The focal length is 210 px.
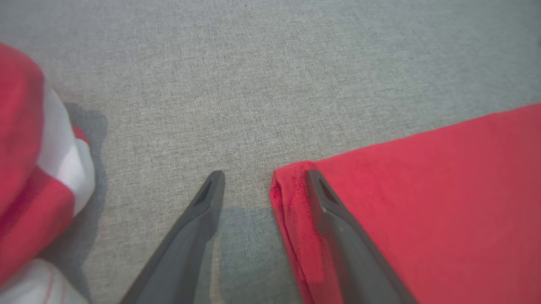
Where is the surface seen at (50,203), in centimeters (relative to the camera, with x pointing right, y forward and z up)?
(-7.6, 6.9, -2.0)

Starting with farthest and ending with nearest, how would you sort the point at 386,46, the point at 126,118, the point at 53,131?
the point at 386,46 → the point at 126,118 → the point at 53,131

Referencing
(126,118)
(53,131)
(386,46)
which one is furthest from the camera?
(386,46)

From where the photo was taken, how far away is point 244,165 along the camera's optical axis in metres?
0.10

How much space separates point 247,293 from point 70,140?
98 mm

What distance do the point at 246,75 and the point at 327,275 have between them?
11.0 centimetres

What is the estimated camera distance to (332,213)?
76mm

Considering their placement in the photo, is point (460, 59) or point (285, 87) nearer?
point (285, 87)

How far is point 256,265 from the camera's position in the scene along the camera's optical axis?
89mm

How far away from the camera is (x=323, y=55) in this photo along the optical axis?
13.6 cm

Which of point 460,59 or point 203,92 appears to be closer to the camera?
point 203,92

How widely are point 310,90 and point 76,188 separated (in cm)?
11.9

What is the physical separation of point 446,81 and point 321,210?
13.2 centimetres

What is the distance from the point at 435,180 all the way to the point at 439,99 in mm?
58

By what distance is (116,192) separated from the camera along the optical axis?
95 mm

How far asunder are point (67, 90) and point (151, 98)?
48 mm

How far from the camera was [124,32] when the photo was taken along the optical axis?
0.14 m

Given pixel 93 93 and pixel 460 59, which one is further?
pixel 460 59

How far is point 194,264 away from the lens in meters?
0.07

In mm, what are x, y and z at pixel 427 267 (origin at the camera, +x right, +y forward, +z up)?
(68, 89, -53)

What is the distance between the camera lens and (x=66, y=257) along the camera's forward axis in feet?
0.28

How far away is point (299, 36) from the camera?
5.62 inches

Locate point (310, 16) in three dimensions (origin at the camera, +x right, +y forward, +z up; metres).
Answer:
(0.030, 0.153, 0.096)
